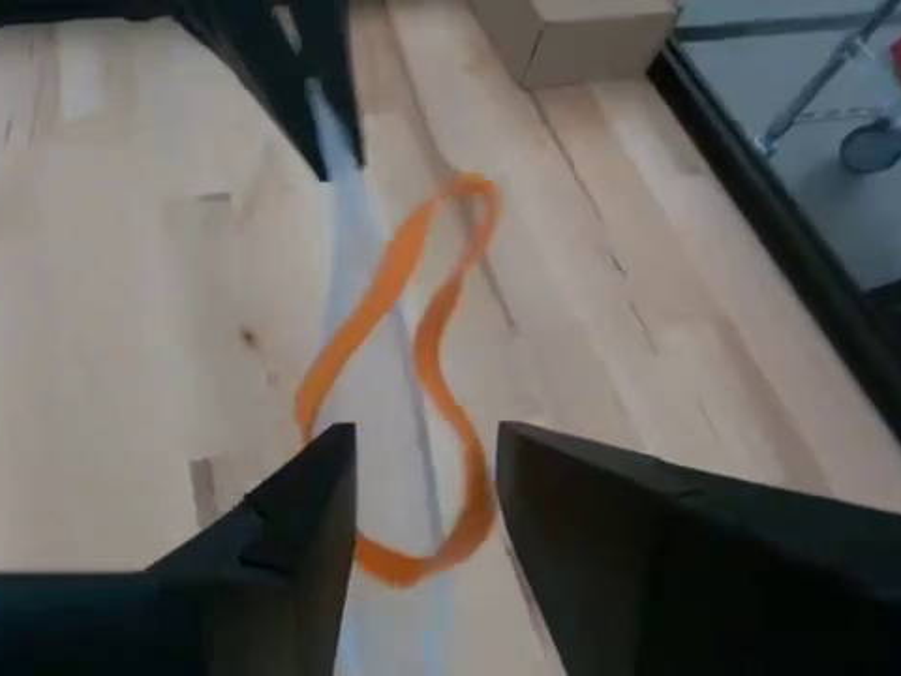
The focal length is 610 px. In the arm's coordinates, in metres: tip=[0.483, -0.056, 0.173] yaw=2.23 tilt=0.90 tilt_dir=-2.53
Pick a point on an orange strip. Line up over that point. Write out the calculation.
Orange strip: at (398, 569)
Spot straight below the gripper: (366, 595)
Error right in the image ≈ 0.014 m
Error up in the image ≈ 0.010 m
Image right, in the arm's axes = (cos(yaw), sin(yaw)) = (cos(2.23), sin(2.23)) = (-0.612, 0.790)
Image up, in the arm's axes = (-sin(yaw), cos(yaw)) = (-0.790, -0.612)
Move = error right × image right + error up × image up = 0.014 × (-0.612, 0.790) + 0.010 × (-0.790, -0.612) = (-0.016, 0.005) m
Target = tip + move = (0.483, -0.056) + (-0.016, 0.005) = (0.467, -0.051) m
Length of the move = √((-0.016)² + 0.005²) = 0.017 m
Lined up already (within 0.02 m)? 0.017 < 0.02, so yes
